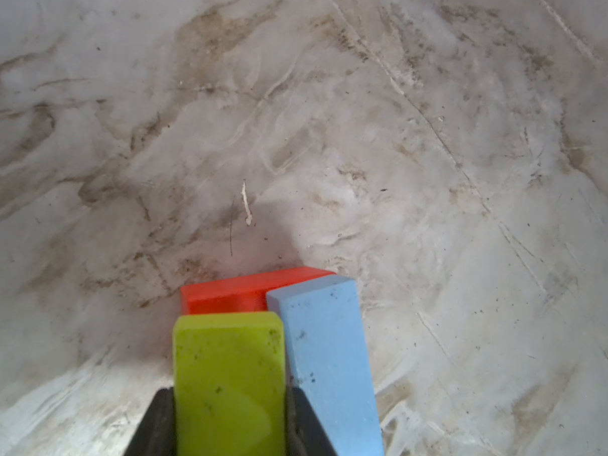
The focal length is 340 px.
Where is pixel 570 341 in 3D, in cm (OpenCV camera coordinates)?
(15.4, 6.3, 24.1)

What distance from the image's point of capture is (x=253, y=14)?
0.158m

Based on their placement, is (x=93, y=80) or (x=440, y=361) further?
(x=440, y=361)

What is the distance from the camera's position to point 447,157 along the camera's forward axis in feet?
0.673

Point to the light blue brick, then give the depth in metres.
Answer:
[328,371], 0.120 metres

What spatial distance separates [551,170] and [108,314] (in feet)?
0.852

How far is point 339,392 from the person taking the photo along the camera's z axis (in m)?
0.122

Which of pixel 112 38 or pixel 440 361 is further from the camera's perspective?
pixel 440 361

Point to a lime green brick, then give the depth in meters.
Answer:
[229, 371], 0.088 meters

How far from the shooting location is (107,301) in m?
0.127

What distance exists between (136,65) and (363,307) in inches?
5.90

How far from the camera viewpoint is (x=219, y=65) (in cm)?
15.0

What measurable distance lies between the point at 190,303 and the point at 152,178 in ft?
0.180

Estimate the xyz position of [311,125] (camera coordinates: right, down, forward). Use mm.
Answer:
(2, -47, 170)

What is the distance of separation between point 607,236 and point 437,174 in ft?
0.438

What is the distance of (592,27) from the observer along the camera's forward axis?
25.9cm

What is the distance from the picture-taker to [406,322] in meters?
0.191

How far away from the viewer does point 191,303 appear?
0.116 metres

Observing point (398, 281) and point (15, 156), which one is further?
point (398, 281)
